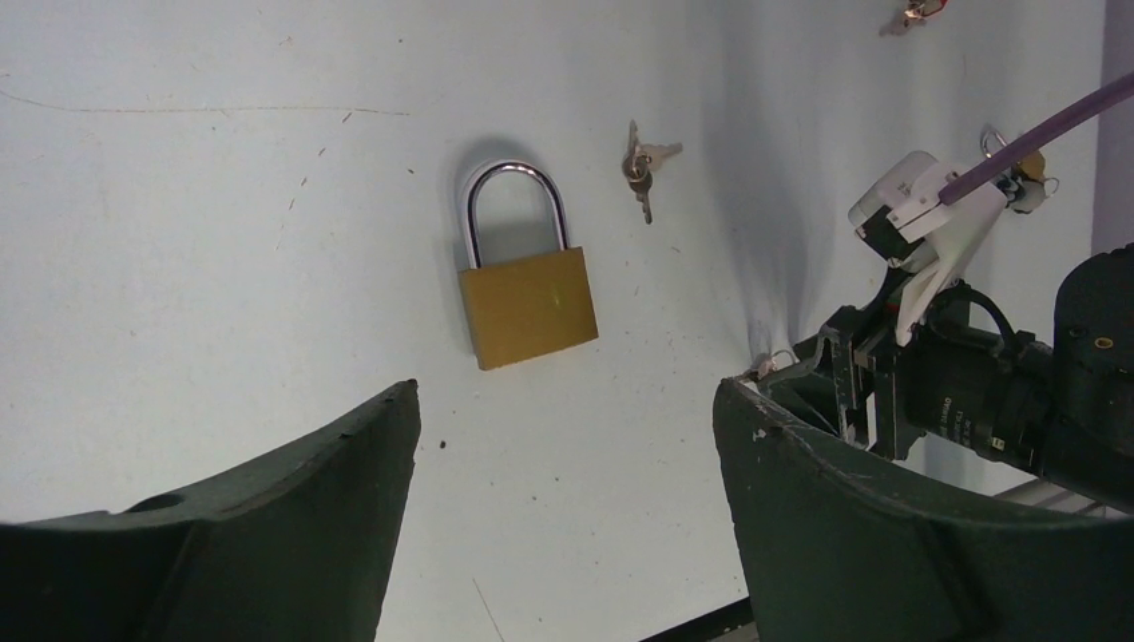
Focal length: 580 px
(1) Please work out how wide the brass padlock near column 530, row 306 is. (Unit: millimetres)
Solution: 63
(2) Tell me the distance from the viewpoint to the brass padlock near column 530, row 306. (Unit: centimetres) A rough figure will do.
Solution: 29
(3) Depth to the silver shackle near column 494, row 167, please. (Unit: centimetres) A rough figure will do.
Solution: 29
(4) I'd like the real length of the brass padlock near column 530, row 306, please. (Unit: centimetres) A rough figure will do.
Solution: 10
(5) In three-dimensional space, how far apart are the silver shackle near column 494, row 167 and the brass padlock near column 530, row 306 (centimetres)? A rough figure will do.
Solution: 7
